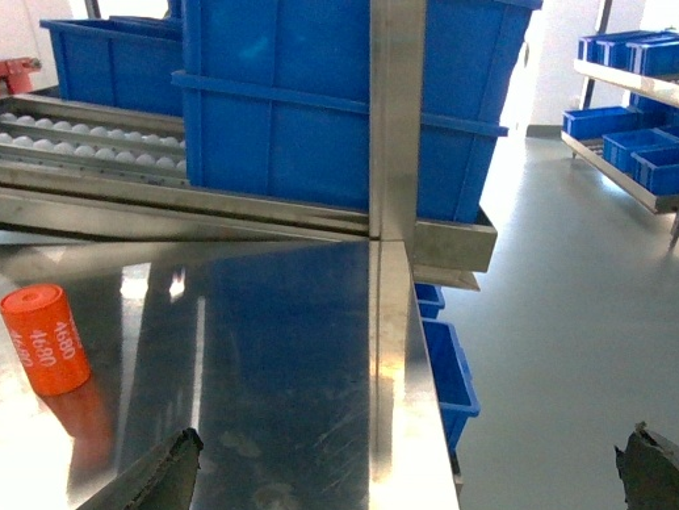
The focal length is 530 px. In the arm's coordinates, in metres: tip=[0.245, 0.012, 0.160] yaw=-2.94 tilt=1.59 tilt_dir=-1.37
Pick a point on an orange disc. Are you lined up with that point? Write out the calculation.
Orange disc: pixel (37, 309)
Going straight down, the gripper lands: below the picture
Offset right in the picture ≈ -0.261 m
Offset up in the picture ≈ 0.280 m
Picture right, in the arm's axes = (cos(yaw), sin(yaw)) = (cos(-2.94), sin(-2.94)) = (-0.980, -0.200)
Picture up, in the arm's axes = (-sin(yaw), cos(yaw)) = (0.200, -0.980)
Move = offset right * picture right + offset up * picture up = -0.261 * (-0.980, -0.200) + 0.280 * (0.200, -0.980) = (0.312, -0.222) m
New position = tip + move = (0.245, 0.012) + (0.312, -0.222) = (0.557, -0.210) m
Distance to move = sqrt(0.312^2 + (-0.222)^2) = 0.383 m
Lined up (within 0.02 m)? 0.383 >= 0.02, so no
